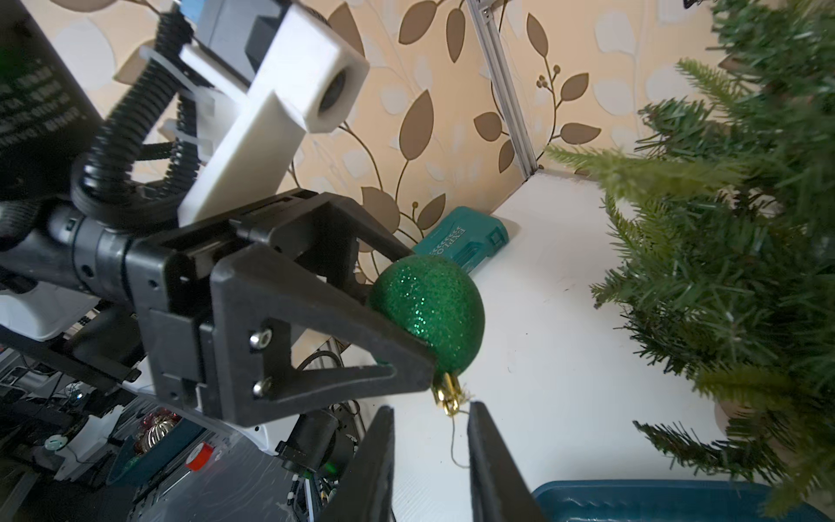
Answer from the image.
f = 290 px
* **the glittery green ball forward offset from fingertips along the gripper's pointing direction:** 0.050 m
* **TCP line-up move for the glittery green ball:** 0.000 m to the left and 0.015 m up
